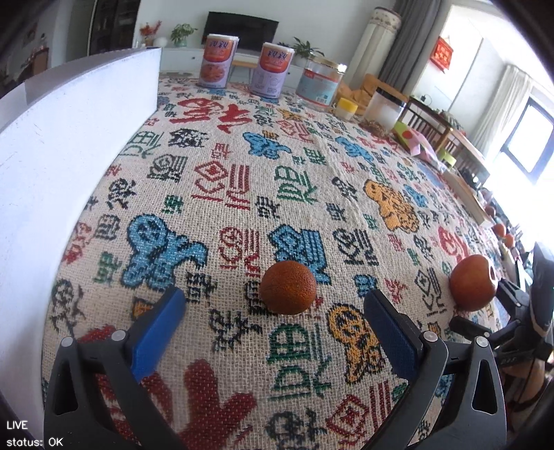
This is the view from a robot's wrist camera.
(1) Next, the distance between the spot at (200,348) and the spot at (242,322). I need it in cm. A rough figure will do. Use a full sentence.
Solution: From the spot at (200,348) to the spot at (242,322) it is 3 cm.
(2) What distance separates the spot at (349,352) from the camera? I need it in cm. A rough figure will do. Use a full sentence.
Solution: From the viewpoint of this photo, the spot at (349,352) is 12 cm away.
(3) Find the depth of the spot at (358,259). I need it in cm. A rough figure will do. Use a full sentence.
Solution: The distance from the camera to the spot at (358,259) is 17 cm.
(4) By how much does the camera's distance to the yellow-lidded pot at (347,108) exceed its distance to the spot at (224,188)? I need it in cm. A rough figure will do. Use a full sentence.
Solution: The camera's distance to the yellow-lidded pot at (347,108) is greater than its distance to the spot at (224,188) by 24 cm.
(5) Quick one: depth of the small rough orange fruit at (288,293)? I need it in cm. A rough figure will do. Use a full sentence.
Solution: The depth of the small rough orange fruit at (288,293) is 11 cm.
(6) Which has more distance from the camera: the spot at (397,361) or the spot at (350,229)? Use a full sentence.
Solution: Of the spot at (350,229) and the spot at (397,361), the one sitting further away is the spot at (350,229).
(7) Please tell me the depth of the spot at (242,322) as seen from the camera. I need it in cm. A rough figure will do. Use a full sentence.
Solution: The range from the camera to the spot at (242,322) is 12 cm.
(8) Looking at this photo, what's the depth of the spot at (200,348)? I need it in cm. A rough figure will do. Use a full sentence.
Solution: In this image, the depth of the spot at (200,348) is roughly 10 cm.
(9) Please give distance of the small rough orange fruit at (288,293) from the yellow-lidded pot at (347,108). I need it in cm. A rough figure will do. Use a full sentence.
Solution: In the real scene, the small rough orange fruit at (288,293) and the yellow-lidded pot at (347,108) are separated by 47 cm, point to point.
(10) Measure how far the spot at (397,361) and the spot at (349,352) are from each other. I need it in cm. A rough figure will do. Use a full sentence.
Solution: The distance of the spot at (397,361) from the spot at (349,352) is about 6 cm.
